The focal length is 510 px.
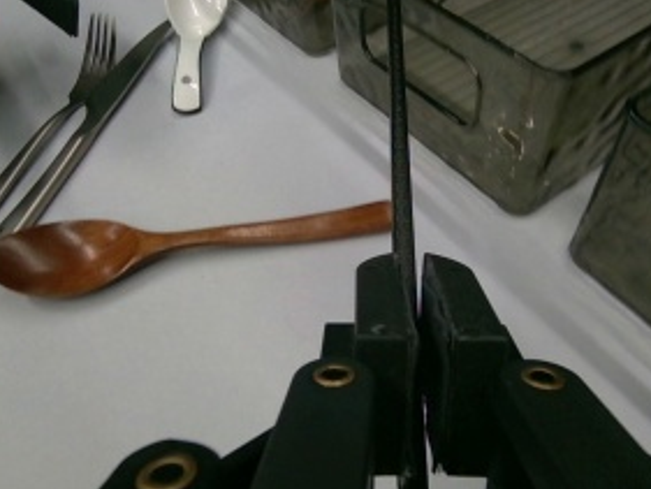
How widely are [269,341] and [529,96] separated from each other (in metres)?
0.138

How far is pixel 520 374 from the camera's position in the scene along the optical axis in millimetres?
67

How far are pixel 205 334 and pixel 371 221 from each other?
0.088 meters

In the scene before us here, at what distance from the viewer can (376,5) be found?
23.4 centimetres

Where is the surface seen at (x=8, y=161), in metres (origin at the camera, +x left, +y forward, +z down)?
(0.180, 0.298, -0.047)

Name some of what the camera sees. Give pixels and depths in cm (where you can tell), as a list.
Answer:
- brown wooden spoon (158, 244): 23.0 cm
- black chopstick (397, 119)

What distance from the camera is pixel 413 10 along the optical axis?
213 mm

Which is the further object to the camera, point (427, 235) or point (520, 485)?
point (427, 235)

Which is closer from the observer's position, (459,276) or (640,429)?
(459,276)

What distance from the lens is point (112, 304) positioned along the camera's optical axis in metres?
0.228

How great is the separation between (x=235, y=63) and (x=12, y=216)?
16.0 cm

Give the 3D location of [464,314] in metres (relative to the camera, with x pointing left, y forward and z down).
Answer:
(-0.021, 0.076, 0.011)

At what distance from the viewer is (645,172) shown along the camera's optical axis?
0.511ft

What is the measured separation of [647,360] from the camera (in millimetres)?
178

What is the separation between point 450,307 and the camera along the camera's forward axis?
0.078 meters

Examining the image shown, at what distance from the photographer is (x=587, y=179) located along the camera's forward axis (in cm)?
23.5

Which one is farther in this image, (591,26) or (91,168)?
(591,26)

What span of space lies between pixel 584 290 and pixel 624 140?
0.068 m
